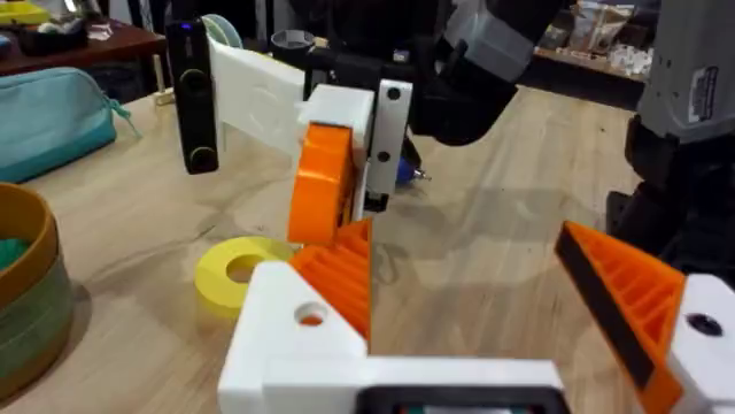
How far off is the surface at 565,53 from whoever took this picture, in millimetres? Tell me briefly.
1535 millimeters or so.
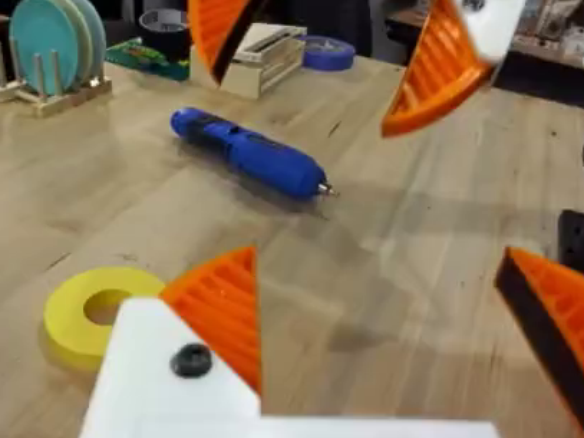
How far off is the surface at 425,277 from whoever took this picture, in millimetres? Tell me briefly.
456 millimeters or so.
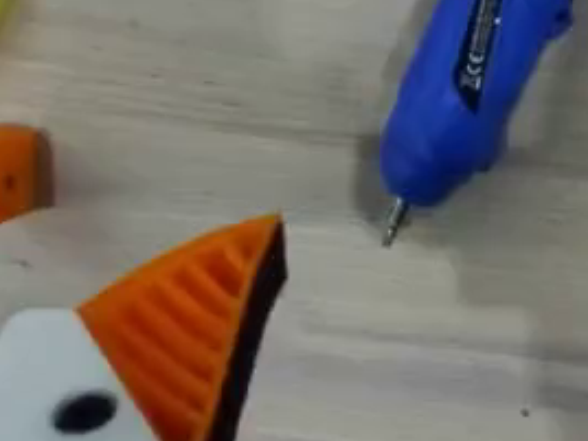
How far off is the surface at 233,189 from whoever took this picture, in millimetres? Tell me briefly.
381 millimeters or so.
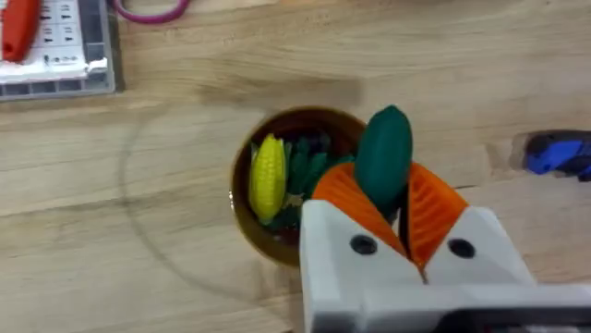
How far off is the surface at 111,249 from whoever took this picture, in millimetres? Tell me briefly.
367 millimeters or so.
